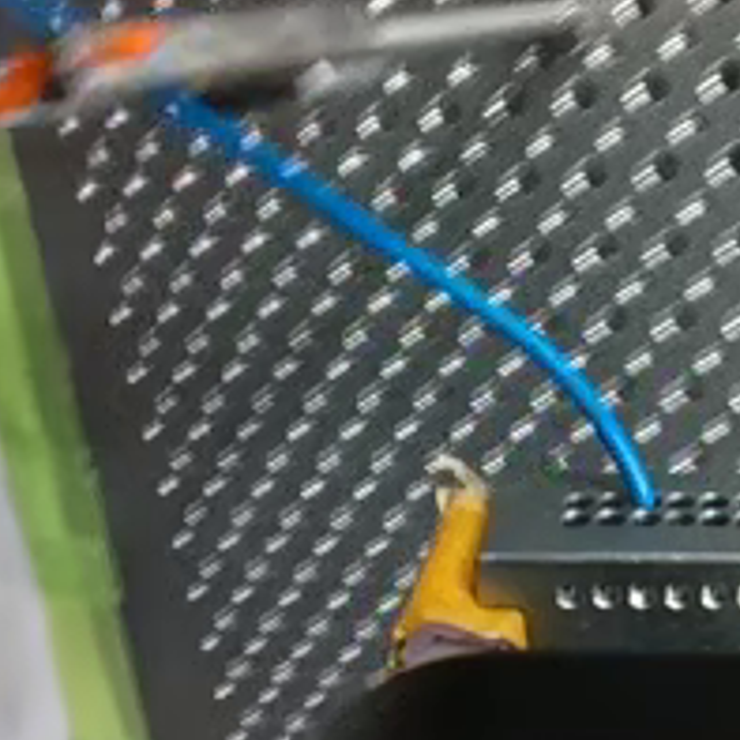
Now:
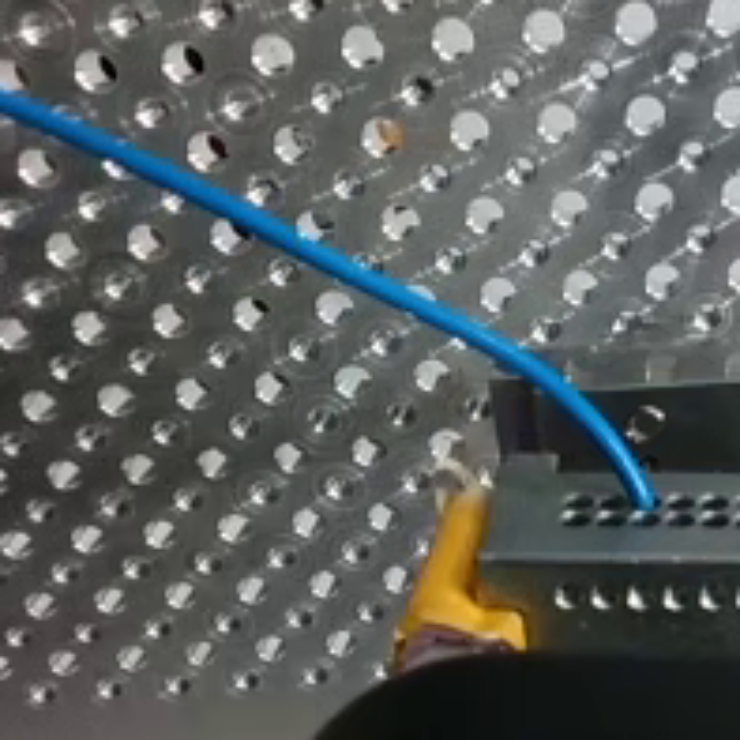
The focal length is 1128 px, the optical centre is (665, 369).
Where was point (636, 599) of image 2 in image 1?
moved
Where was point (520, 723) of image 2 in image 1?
on the gripper
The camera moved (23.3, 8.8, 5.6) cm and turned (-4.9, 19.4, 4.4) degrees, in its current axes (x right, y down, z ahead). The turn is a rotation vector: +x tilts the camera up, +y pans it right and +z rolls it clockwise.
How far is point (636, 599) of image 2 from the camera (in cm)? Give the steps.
Same point in image 1: it moved, so can't triangulate
Depth by eye ≈ 11.7 cm
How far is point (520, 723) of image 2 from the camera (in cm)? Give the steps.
Same point in image 1: it moves with the camera, so can't triangulate
Depth by eye ≈ 8.5 cm
